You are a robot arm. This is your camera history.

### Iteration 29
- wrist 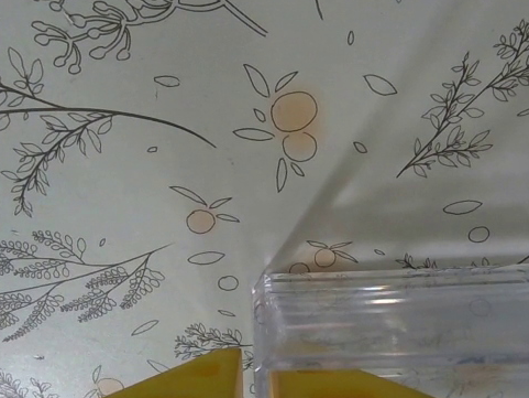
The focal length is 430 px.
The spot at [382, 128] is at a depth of 123 mm.
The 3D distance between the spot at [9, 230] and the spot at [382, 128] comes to 117 mm.
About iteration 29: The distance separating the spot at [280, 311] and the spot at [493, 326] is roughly 72 mm.

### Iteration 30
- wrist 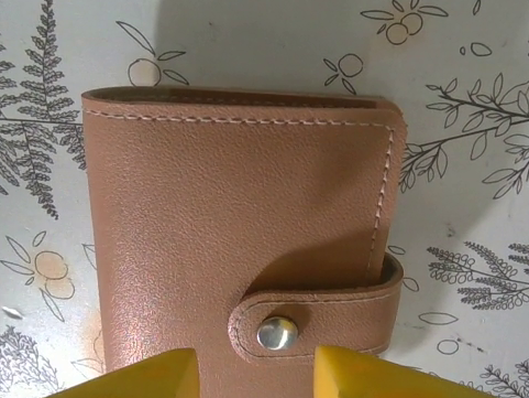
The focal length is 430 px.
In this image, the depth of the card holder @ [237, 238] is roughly 97 mm.
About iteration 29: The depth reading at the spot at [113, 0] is 110 mm.
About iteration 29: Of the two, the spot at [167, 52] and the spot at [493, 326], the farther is the spot at [493, 326].

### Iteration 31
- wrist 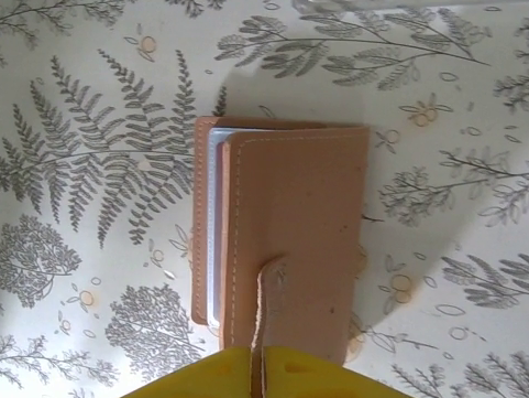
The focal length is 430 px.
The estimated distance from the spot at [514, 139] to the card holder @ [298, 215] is 97 mm.
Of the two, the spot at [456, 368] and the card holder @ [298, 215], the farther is the spot at [456, 368].
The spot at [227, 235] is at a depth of 108 mm.

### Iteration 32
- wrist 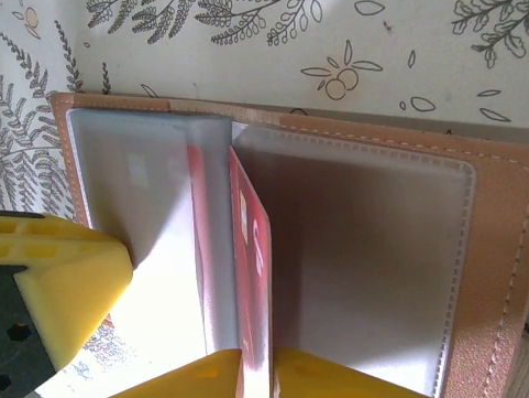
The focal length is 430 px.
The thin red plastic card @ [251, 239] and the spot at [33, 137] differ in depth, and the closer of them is the thin red plastic card @ [251, 239].
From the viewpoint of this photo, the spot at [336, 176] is 103 mm away.
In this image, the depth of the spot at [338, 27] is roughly 98 mm.
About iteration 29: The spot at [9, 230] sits 130 mm from the camera.
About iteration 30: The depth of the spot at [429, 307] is 129 mm.
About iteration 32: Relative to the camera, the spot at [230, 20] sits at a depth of 113 mm.
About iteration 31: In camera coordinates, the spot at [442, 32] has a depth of 168 mm.
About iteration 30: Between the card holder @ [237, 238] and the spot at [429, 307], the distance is 68 mm.
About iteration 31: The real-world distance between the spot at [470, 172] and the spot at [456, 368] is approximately 87 mm.
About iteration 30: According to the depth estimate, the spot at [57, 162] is 120 mm from the camera.
